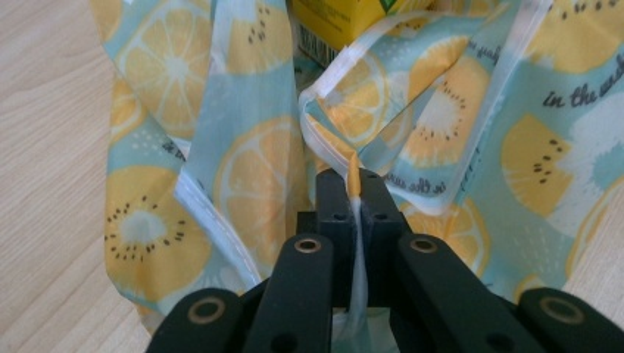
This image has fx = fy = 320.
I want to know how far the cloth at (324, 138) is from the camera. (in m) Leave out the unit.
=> 0.115
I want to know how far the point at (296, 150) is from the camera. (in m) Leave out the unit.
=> 0.116
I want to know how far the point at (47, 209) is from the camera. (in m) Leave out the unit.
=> 0.154
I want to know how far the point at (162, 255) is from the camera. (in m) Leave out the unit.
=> 0.125
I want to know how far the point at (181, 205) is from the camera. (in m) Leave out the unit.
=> 0.127
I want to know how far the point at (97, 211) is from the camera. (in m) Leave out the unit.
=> 0.153
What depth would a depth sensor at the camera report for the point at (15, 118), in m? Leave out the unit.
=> 0.174
